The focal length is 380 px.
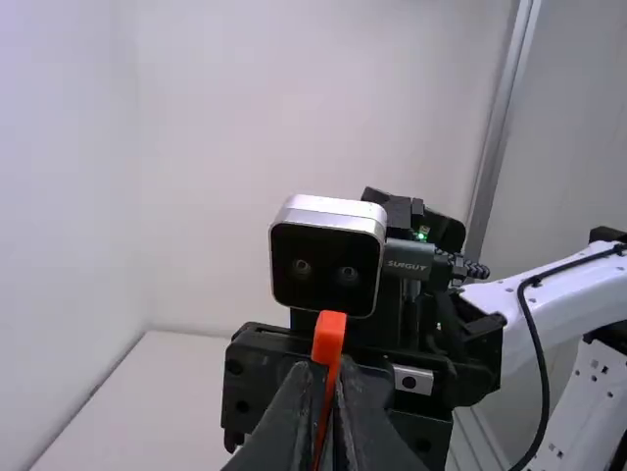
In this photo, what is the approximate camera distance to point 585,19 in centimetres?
70.8

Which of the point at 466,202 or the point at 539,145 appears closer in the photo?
the point at 539,145

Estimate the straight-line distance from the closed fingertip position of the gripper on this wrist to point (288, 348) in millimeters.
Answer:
69

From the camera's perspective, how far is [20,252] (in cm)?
56.7

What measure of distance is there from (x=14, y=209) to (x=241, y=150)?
437 millimetres

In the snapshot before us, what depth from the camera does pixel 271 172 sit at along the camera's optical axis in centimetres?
87.4

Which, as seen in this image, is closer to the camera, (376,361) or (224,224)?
(376,361)

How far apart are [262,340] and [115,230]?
0.787 meters

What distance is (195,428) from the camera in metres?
0.712

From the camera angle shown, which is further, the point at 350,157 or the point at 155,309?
the point at 155,309

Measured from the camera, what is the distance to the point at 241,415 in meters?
0.167

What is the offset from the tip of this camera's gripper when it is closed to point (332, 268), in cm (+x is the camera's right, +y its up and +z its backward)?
(0.3, 2.4, -4.7)

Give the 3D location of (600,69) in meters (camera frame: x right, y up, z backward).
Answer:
(0.521, 0.318, -0.710)

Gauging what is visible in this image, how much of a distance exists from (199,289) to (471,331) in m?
0.816

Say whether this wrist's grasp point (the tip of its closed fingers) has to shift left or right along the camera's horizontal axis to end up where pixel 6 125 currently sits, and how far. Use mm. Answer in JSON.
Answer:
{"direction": "left", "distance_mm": 437}

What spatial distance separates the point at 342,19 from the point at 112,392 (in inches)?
35.52

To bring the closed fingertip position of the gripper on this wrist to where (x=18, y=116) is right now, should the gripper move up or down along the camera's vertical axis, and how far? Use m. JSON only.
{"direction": "up", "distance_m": 0.210}

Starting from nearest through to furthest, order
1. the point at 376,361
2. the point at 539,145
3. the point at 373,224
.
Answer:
1. the point at 373,224
2. the point at 376,361
3. the point at 539,145

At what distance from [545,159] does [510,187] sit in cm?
8.6

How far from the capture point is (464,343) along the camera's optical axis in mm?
262

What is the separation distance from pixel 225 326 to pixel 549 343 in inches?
32.47

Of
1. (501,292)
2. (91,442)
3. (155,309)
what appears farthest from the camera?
(155,309)

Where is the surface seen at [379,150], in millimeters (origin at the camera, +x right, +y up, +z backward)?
(129, 199, -858)

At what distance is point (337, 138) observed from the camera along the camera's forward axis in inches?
33.52

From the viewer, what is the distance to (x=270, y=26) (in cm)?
78.6

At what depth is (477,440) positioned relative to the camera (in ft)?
2.350

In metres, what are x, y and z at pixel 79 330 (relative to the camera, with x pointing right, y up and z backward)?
(-0.468, -0.176, -0.732)
